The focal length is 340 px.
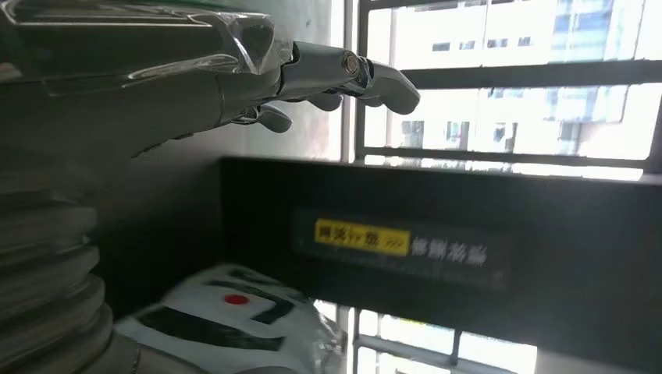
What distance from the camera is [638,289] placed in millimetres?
261

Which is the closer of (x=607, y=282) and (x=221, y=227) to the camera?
(x=607, y=282)

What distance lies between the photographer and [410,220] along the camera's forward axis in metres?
0.31

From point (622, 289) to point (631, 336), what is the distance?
42 millimetres

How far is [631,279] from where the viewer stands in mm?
261

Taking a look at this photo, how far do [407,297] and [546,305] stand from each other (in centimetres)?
12.0

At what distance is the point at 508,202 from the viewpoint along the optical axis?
281 mm

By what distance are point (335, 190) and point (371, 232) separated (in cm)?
5.4

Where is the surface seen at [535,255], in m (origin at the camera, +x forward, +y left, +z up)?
(0.282, -0.171, -0.055)

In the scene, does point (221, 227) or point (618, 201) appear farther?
point (221, 227)

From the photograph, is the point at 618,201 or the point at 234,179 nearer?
the point at 618,201

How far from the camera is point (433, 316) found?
0.33m

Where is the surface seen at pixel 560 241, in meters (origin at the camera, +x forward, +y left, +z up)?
(0.273, -0.186, -0.042)

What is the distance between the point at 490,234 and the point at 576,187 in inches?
2.93

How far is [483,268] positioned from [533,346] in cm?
8.4

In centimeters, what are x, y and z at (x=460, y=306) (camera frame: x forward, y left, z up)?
(31.3, -12.0, -10.9)

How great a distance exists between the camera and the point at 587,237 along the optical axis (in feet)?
0.87

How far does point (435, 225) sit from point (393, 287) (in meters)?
0.08

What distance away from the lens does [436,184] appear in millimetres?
300

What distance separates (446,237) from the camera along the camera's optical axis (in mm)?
305

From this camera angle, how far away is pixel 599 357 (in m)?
0.28
